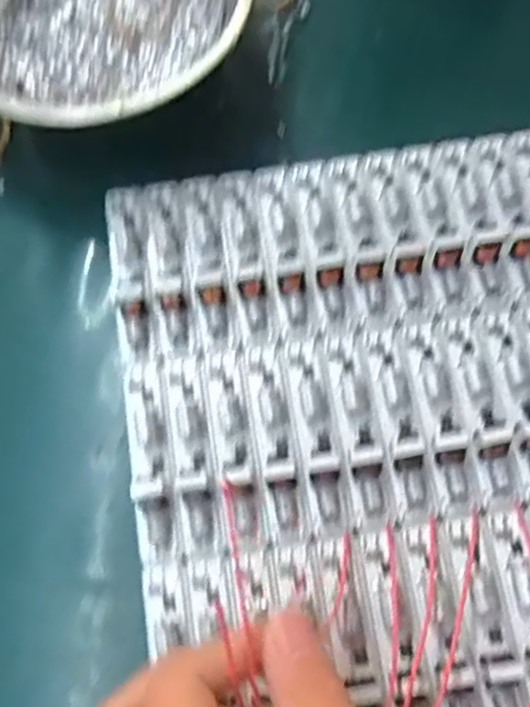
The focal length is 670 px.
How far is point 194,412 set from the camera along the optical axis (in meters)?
0.246

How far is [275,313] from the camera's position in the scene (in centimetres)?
26.3

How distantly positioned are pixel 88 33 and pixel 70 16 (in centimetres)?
1.4

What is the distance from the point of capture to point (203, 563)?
0.739 feet

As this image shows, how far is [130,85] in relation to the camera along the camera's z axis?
0.303m

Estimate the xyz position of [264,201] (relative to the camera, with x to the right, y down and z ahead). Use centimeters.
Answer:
(0.1, -5.8, 28.2)

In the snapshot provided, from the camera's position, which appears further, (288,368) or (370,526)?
(288,368)

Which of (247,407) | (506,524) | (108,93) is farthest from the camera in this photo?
(108,93)

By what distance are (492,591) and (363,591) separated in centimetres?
4.3

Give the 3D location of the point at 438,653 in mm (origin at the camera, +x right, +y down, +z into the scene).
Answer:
(57, 98, 204)

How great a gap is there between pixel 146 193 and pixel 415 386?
0.134m

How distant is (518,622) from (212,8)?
10.77 inches

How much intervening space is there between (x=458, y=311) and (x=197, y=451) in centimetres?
11.2

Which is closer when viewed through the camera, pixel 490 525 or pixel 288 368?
pixel 490 525

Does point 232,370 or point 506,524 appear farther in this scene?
point 232,370

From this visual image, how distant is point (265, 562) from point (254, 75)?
0.212 m

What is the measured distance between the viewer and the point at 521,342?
25.1 cm

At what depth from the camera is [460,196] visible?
0.276 m

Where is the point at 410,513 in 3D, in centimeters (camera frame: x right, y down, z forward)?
(5.1, 5.6, 22.6)

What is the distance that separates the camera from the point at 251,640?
16.8 centimetres

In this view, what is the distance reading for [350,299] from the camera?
262 millimetres

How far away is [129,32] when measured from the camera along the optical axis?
314 mm

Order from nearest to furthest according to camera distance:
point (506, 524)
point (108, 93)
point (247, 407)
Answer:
point (506, 524), point (247, 407), point (108, 93)
